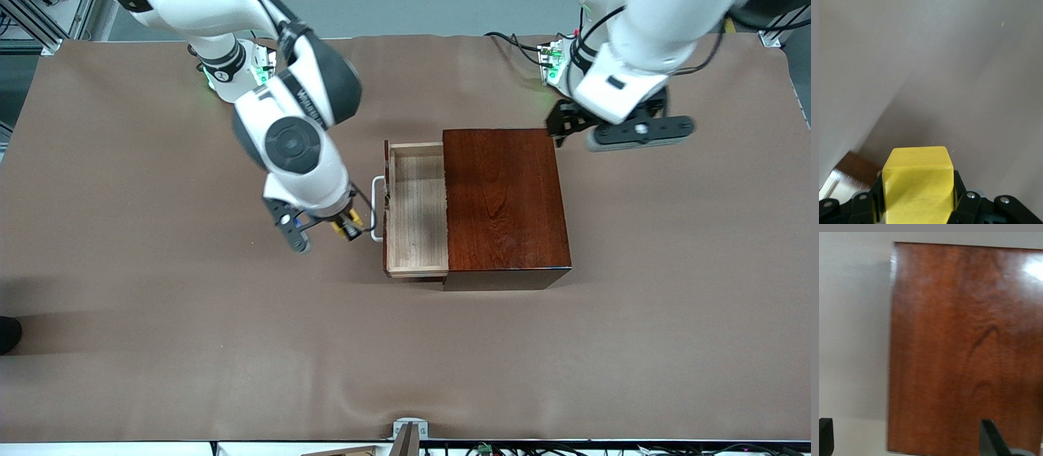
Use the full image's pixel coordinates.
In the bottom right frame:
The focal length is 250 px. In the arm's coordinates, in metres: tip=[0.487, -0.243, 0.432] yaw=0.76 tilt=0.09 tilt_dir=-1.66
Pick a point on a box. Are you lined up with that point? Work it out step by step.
Box: at (977, 347)
Where the gripper would land: (925, 356)
Offset right in the picture ≈ 0.080 m
Offset up in the picture ≈ 0.012 m
Picture right, in the arm's axes = (cos(yaw), sin(yaw)) = (cos(0.76), sin(0.76)) = (0.725, 0.689)
Picture up, in the arm's axes = (-sin(yaw), cos(yaw)) = (-0.689, 0.725)
Move = offset right × picture right + offset up × picture up = 0.080 × (0.725, 0.689) + 0.012 × (-0.689, 0.725) = (0.050, 0.064) m
Goal = tip + move = (0.487, -0.243) + (0.050, 0.064) = (0.537, -0.179) m
Length of the move = √(0.050² + 0.064²) = 0.081 m
Lined up (within 0.02 m)? 0.081 ≥ 0.02, so no
